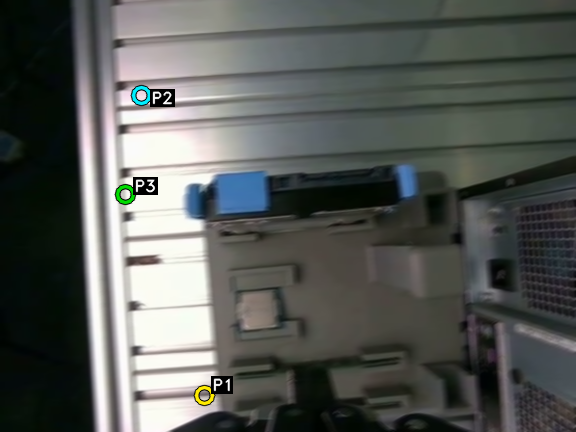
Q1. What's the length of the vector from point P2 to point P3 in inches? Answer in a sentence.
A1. The actual distance between point P2 and point P3 is close to 3.6 in.

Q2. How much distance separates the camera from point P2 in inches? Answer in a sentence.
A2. The photo places point P2 at a depth of 14.6 in.

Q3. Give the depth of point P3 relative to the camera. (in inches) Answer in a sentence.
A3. The distance from the camera to point P3 is 14.4 in.

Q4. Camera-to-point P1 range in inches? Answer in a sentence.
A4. Seen from the camera, point P1 lies at a depth of 14.1 in.

